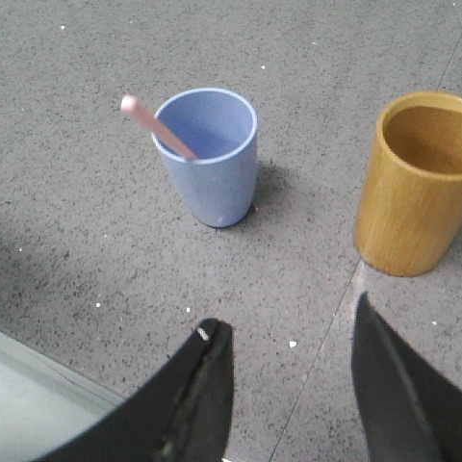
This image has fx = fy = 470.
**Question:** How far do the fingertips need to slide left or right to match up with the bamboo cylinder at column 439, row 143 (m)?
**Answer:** Right: 0.115 m.

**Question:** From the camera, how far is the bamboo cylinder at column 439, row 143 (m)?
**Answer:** 0.361 m.

